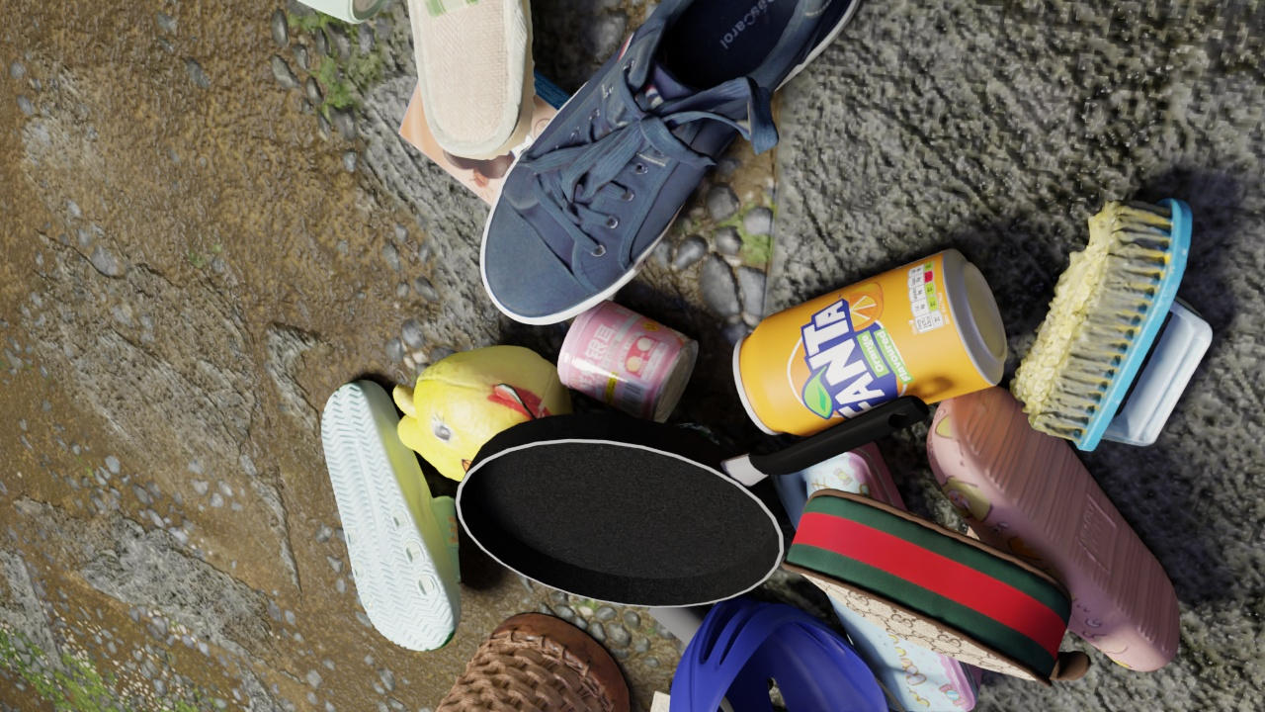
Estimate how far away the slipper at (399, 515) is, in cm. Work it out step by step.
Edge pixels: (363, 379), (428, 650)
Real size across the view ≈ 24.4 cm
Size in the image = √((428 - 363)² + (650 - 379)²) = 279 px
Focal length ≈ 910 px
Depth = focal length · real size / size in the image = 910 · 24.4 / 279 = 79.6 cm
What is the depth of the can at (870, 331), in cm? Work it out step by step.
Edge pixels: (735, 382), (999, 310)
Real size across the view ≈ 16.1 cm
Size in the image = √((999 - 735)² + (382 - 310)²) = 274 px
Depth = focal length · real size / size in the image = 910 · 16.1 / 274 = 53.5 cm
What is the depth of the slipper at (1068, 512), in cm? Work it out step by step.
Edge pixels: (949, 398), (1163, 667)
Real size across the view ≈ 20.3 cm
Size in the image = √((1163 - 949)² + (667 - 398)²) = 344 px
Depth = focal length · real size / size in the image = 910 · 20.3 / 344 = 53.7 cm
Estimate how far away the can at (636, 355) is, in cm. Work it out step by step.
Edge pixels: (565, 334), (686, 385)
Real size across the view ≈ 9.0 cm
Size in the image = √((686 - 565)² + (385 - 334)²) = 131 px
Depth = focal length · real size / size in the image = 910 · 9.0 / 131 = 62.5 cm
